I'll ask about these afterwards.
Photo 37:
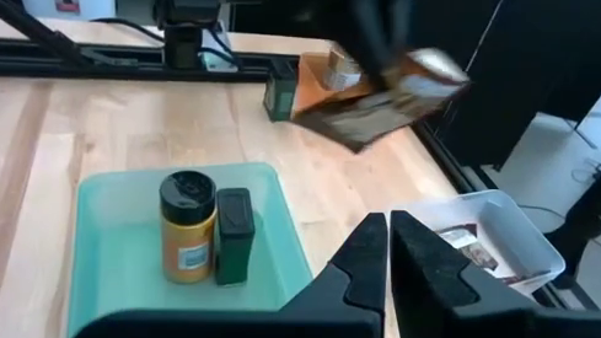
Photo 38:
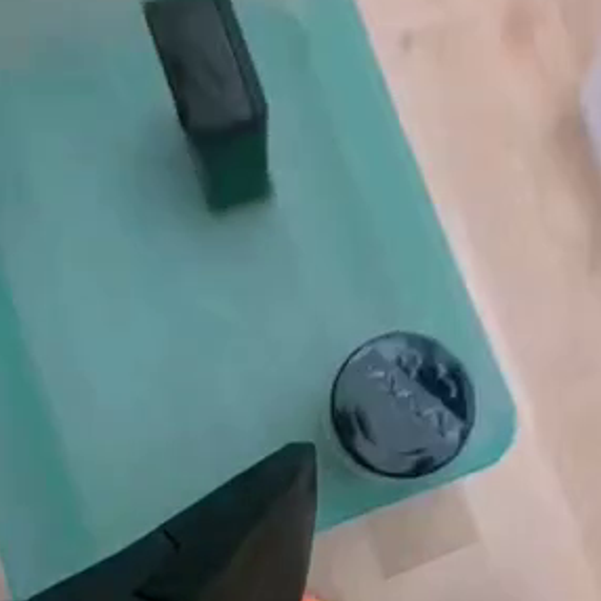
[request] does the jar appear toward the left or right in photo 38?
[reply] Right.
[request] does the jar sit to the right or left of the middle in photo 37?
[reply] Left.
